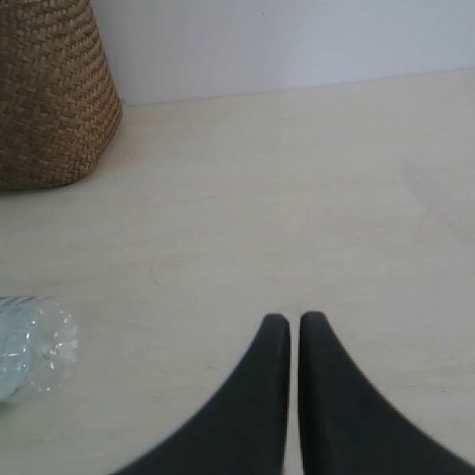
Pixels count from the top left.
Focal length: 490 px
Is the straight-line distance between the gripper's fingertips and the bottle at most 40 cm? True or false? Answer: True.
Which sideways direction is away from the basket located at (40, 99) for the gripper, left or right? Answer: Right.
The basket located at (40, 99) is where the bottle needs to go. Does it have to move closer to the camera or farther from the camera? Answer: Farther.
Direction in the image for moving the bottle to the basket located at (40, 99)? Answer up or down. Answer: Up.
